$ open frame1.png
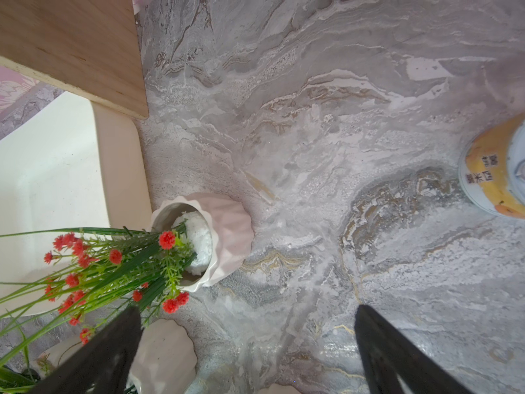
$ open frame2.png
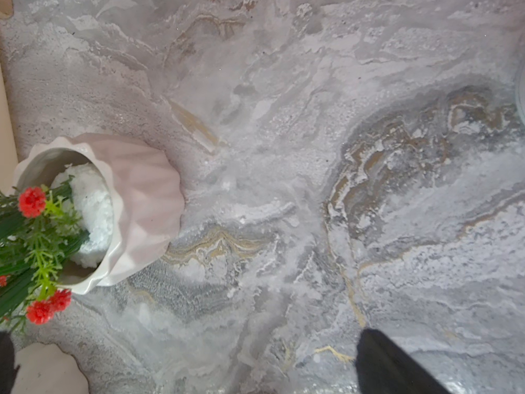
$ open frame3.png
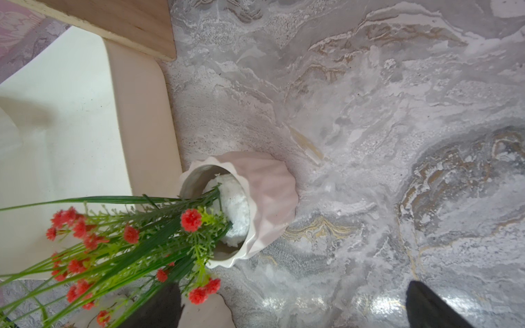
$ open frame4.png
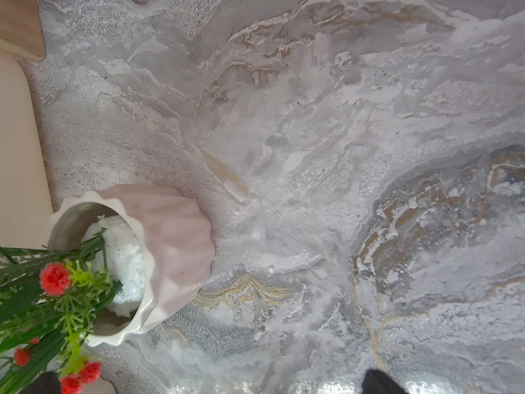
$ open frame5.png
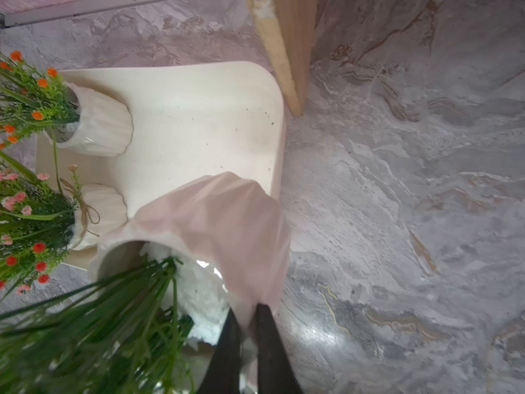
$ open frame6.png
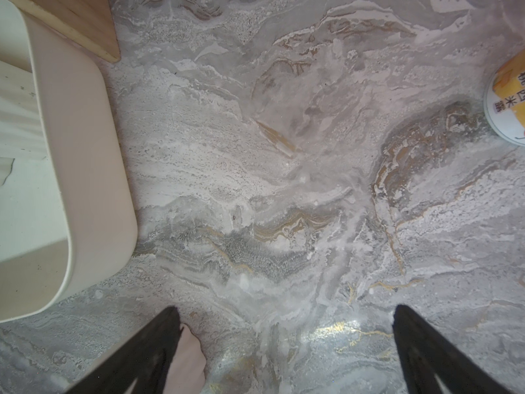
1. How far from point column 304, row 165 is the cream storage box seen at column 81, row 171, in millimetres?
196
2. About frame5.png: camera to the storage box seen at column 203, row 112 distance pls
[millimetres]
314
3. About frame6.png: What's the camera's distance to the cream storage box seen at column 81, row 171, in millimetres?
206
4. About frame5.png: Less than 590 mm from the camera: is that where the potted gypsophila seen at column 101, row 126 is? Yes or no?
Yes
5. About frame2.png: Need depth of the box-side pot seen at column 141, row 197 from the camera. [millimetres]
197
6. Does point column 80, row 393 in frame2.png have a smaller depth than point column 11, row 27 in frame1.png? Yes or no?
No
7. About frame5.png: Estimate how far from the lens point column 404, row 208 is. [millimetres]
267
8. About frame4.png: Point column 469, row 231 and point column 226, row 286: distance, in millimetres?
152
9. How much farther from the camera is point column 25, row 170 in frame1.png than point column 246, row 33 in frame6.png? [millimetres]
167
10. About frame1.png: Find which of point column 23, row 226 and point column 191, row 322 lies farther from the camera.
point column 23, row 226
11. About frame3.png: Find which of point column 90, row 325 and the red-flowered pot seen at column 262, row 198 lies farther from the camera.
point column 90, row 325
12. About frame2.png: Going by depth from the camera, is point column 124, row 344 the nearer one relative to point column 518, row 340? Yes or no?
No
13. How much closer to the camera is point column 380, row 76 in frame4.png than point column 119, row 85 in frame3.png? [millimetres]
50
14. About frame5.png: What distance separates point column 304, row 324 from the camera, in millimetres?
300
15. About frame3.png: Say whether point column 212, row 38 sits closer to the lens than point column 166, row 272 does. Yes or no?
No
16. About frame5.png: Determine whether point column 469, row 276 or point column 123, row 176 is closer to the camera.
point column 469, row 276
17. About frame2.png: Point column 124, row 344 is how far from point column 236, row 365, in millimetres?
90
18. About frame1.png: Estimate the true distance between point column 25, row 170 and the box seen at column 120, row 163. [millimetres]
305
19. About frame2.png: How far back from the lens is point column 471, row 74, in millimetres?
221
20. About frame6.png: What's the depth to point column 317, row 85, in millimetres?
208
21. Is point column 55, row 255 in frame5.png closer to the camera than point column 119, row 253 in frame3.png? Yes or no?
No
